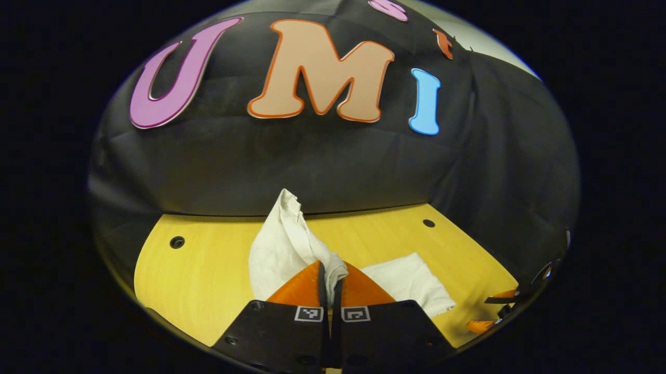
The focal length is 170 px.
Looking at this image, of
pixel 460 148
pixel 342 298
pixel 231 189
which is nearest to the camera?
pixel 342 298

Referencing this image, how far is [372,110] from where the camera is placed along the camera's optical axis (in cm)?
36.0

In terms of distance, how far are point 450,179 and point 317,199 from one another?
64.2 cm

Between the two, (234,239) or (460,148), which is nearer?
(234,239)

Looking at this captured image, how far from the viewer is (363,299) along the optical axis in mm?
77

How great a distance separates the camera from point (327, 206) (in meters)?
0.485

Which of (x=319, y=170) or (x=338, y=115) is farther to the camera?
(x=319, y=170)

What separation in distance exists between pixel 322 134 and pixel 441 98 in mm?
471

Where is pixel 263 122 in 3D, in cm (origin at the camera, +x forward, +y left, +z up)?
(28.9, 14.0, 15.5)

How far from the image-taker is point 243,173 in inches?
13.43

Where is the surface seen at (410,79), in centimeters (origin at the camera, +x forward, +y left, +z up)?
(34.5, -22.7, 37.4)

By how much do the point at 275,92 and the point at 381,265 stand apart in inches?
18.84

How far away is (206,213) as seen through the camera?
0.368 m

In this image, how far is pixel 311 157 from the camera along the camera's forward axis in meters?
0.378

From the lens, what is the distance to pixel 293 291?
0.272ft

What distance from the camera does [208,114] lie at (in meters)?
0.224

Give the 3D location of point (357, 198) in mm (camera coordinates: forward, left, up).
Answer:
(503, -74, -27)

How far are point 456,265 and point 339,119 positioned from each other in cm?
54.8

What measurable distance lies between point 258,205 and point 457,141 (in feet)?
2.623

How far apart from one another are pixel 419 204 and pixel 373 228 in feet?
1.021

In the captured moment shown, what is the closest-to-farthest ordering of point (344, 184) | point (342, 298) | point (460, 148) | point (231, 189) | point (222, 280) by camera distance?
1. point (342, 298)
2. point (222, 280)
3. point (231, 189)
4. point (344, 184)
5. point (460, 148)

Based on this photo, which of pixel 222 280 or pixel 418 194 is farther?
pixel 418 194

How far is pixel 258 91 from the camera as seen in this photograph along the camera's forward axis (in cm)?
24.2
